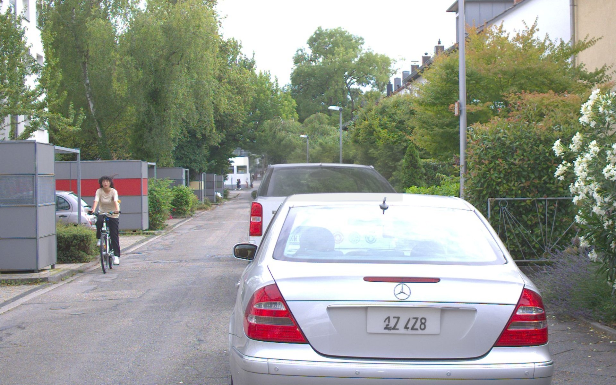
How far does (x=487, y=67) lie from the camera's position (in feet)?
61.1

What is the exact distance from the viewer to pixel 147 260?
2290 cm

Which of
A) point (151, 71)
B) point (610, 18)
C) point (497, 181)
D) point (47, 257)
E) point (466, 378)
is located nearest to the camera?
point (466, 378)

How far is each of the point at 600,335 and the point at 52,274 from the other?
10940 millimetres

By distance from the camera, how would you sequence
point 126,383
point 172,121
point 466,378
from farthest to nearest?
point 172,121, point 126,383, point 466,378

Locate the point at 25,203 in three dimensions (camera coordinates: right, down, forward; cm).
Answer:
(-484, 25, 1896)

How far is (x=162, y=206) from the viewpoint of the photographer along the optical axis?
3831 centimetres

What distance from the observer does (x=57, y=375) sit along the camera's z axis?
8851mm

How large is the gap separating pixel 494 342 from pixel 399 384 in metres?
0.53

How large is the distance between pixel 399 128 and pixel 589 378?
27248 mm

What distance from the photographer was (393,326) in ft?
18.3

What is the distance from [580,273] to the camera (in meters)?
11.5

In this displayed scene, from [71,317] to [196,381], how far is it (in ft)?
15.4

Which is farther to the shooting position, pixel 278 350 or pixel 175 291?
pixel 175 291

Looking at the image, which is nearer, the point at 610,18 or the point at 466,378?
the point at 466,378

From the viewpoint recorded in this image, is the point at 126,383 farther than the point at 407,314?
Yes

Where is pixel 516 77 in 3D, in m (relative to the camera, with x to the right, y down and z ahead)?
(3.52, -1.84, 18.40)

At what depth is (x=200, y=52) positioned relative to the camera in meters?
48.4

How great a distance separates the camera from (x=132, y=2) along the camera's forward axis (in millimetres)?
49660

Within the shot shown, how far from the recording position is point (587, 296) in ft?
36.1

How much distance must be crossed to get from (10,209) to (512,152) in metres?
8.84

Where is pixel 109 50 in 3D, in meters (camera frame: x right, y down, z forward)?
(-9.02, -6.33, 50.62)

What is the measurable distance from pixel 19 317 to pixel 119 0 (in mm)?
37646
